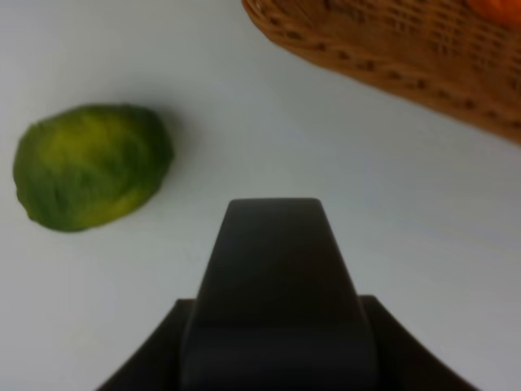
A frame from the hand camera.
(1) How far should the jaws open to grab the green round fruit in inches?
Solution: 2.4
(2) Report the longest visible dimension of the green round fruit. Report lengths in inches.
Solution: 3.3
(3) What's the camera depth reading for the green round fruit in inches?
Solution: 9.4
